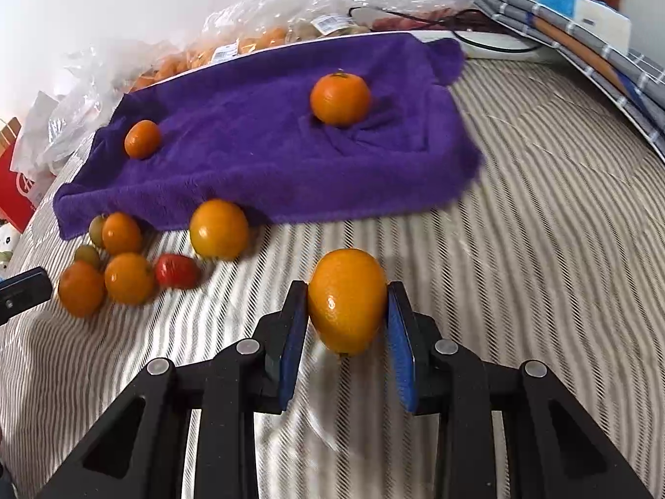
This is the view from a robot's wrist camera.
- Quick check: width of the oval orange fruit @ x=347, y=287?
- Looks like 2.8 centimetres.
- Find the depth of the towel @ x=244, y=140.
- Maybe 23.1 centimetres.
- Looking at this photo, what's the depth of the oval orange fruit @ x=347, y=287?
- The oval orange fruit @ x=347, y=287 sits about 10.3 centimetres away.
